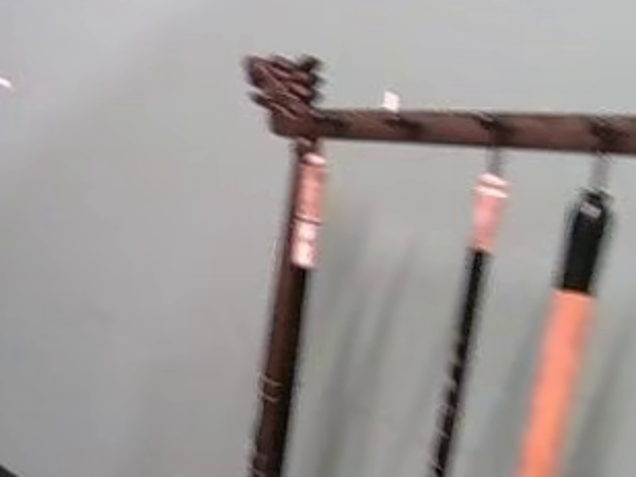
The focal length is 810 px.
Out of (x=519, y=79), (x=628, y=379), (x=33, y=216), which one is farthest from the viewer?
(x=33, y=216)

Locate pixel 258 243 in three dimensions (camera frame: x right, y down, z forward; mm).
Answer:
(-43, 4, 570)

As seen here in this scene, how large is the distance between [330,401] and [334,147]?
6.43 inches

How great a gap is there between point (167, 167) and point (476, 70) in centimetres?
25.6

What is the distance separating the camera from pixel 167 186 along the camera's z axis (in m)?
0.629

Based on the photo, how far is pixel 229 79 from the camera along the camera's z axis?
590mm

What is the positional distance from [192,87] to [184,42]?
0.118 feet

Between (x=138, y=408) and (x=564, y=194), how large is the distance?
375 mm

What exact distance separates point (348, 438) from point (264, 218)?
0.528 ft

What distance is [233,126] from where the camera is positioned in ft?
1.924

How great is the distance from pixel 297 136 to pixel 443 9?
0.441ft

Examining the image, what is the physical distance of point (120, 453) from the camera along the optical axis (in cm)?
65.6

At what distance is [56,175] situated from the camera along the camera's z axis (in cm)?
71.9

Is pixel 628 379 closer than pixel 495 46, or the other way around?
pixel 628 379

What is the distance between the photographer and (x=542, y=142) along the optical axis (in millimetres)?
326

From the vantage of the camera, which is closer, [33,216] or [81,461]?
[81,461]

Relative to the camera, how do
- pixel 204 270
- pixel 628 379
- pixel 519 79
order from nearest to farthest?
pixel 628 379 < pixel 519 79 < pixel 204 270

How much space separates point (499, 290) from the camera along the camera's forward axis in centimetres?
45.7

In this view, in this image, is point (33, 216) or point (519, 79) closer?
point (519, 79)

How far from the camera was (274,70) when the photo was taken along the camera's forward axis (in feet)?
1.404

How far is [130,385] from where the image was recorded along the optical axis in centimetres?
65.1

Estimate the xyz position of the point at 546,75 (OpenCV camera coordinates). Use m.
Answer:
(0.115, -0.082, 0.449)

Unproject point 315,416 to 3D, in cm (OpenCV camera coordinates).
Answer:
(-0.2, 11.7, 53.0)
